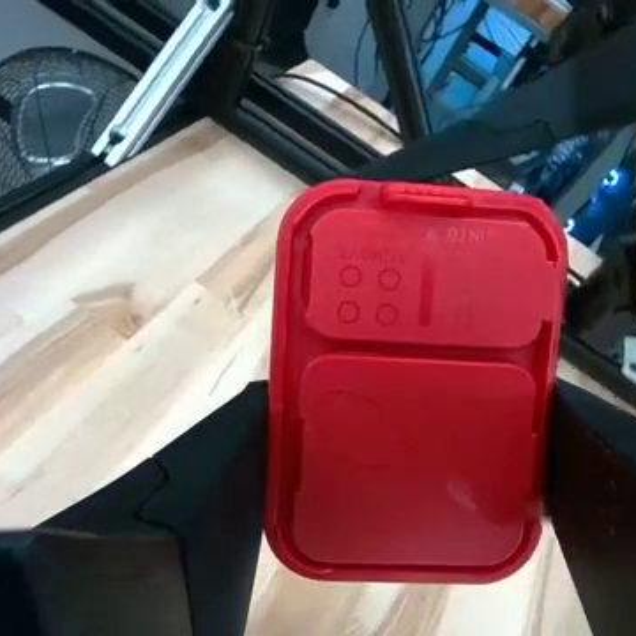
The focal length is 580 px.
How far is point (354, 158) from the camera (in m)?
0.499
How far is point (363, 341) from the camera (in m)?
0.094
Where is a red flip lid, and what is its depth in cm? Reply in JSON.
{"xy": [423, 265], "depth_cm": 9.4}
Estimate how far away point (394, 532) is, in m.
0.096
